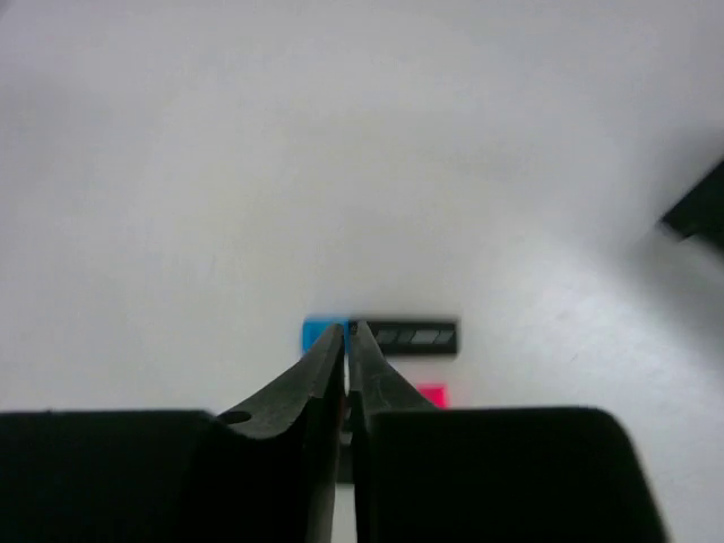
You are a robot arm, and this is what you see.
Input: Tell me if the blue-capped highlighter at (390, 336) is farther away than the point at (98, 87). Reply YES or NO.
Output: NO.
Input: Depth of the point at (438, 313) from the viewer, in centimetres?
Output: Approximately 30.0 centimetres.
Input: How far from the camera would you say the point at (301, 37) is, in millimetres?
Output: Approximately 398 millimetres.
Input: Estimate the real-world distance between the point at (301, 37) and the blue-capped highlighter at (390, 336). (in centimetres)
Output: Approximately 28.4 centimetres.
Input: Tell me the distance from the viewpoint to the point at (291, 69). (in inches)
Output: Approximately 15.3 inches.
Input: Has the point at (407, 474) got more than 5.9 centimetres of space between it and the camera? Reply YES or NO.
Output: NO.
